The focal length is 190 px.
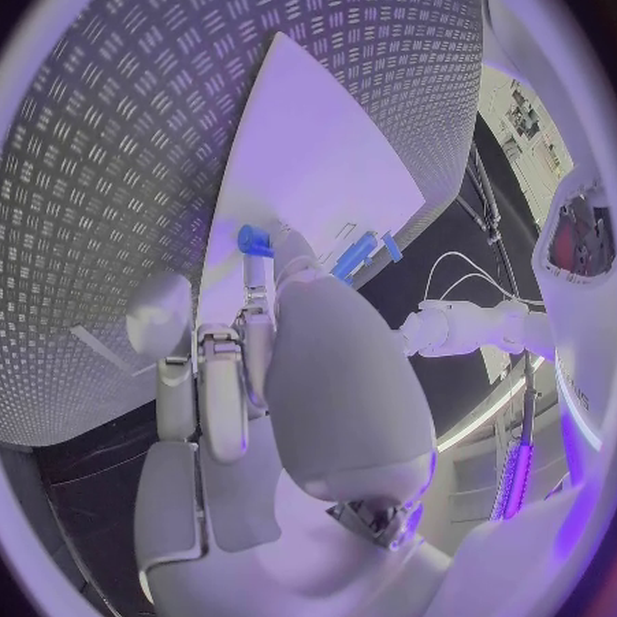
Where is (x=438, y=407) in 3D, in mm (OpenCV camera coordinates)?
(804, 483, 930)

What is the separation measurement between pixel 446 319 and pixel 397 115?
1.348 ft

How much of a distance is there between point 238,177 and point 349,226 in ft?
0.378

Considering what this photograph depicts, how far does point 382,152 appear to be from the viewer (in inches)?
4.73

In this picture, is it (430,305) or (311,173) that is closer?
(311,173)

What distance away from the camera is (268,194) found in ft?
0.325

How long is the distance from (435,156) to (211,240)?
26.8 cm

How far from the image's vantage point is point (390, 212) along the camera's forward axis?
0.777ft

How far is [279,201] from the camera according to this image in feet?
0.355

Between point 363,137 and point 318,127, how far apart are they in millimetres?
40

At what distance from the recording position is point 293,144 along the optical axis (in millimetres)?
80

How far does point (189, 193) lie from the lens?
7.1cm

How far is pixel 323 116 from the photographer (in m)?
0.074

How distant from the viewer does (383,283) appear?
0.861m

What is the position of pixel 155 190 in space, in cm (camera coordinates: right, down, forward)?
(-6.7, -4.2, 5.7)

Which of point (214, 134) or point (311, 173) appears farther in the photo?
point (311, 173)

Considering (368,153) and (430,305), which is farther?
(430,305)
